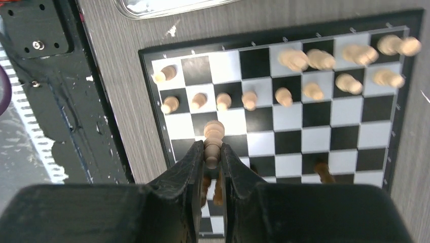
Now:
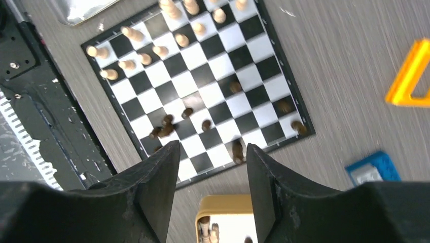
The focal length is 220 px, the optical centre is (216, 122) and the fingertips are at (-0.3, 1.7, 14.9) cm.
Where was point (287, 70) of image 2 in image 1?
[391, 168]
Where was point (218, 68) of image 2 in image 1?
[311, 141]
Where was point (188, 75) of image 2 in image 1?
[270, 136]
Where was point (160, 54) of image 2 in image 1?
[245, 101]
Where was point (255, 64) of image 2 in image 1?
[358, 150]
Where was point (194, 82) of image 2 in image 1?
[274, 147]
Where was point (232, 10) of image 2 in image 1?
[365, 79]
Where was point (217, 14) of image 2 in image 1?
[344, 79]
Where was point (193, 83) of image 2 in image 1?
[272, 147]
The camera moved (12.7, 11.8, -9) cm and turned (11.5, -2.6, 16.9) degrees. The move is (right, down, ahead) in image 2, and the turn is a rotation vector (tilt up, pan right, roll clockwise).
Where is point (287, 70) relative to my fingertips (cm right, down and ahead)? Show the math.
Same point in image 1: (391, 168)
Lens distortion: small
Corrected for the turn = (391, 168) rotated by (-11.5, 2.6, -16.9) degrees = (429, 158)
Disparity in x = 429 - 287 = 142 px
Pixels from centre = 429 - 216 = 213 px
Depth = (focal length * move right - pixels from centre * move ahead) / disparity = (220 * 12.7 - 213 * (-9)) / 142 = (2794 - (-1917)) / 142 = 4711 / 142 = 33.2 cm
Right of the camera ~ 10.9 cm
Down from the camera ~ -7.9 cm
Offset = (right, down, depth) - fingertips = (10.9, -7.9, 33.2) - (-0.3, 1.7, 14.9) = (11.2, -9.6, 18.3) cm
Between the fingers? no
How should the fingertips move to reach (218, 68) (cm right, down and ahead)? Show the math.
Same point in image 1: (311, 141)
Lens distortion: small
Corrected for the turn = (311, 141) rotated by (-11.5, 2.6, -16.9) degrees = (334, 155)
Disparity in x = 334 - 218 = 116 px
Pixels from centre = 334 - 216 = 118 px
Depth = (focal length * move right - pixels from centre * move ahead) / disparity = (220 * 12.7 - 118 * (-9)) / 116 = (2794 - (-1062)) / 116 = 3856 / 116 = 33.2 cm
Right of the camera = (x - centre x) * depth / focal length = (218 - 216) * 33.2 / 220 = 0.3 cm
Down from the camera = (y - centre y) * depth / focal length = (68 - 122) * 33.2 / 220 = -8.1 cm
Offset = (right, down, depth) - fingertips = (0.3, -8.1, 33.2) - (-0.3, 1.7, 14.9) = (0.6, -9.8, 18.3) cm
Between the fingers? no
